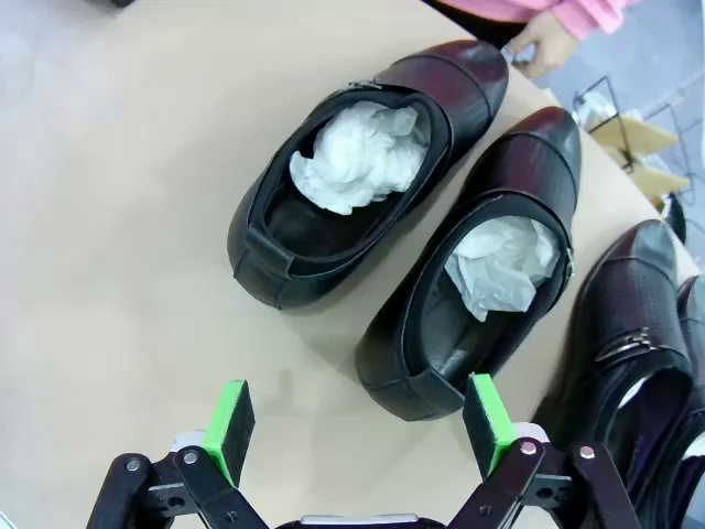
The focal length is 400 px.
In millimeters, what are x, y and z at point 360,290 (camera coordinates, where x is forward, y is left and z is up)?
(265, -4, -15)

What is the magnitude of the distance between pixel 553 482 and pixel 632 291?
23.6 centimetres

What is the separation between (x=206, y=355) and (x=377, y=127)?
0.175 meters

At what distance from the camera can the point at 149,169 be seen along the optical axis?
0.254 m

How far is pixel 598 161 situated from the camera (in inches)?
12.61

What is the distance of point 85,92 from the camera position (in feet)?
0.833

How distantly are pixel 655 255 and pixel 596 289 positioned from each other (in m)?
0.075

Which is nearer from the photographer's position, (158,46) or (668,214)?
(158,46)

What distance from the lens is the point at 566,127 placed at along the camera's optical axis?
10.86 inches

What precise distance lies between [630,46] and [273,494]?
2.442 meters

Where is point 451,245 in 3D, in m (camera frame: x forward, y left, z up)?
(0.190, -0.047, 0.011)

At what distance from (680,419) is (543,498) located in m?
0.230

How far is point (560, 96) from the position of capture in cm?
136.4

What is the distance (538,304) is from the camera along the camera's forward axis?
0.198 metres

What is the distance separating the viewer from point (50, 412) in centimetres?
21.4

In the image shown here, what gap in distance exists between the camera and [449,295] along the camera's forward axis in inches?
9.21

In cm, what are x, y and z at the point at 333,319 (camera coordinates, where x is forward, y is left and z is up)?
(25.9, 1.4, -3.3)

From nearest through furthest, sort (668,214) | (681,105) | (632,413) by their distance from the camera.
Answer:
(632,413)
(668,214)
(681,105)

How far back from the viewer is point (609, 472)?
0.074 m

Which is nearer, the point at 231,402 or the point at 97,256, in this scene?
the point at 231,402

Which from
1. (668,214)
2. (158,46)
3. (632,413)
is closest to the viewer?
(632,413)

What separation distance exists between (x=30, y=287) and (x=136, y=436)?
5.33 inches
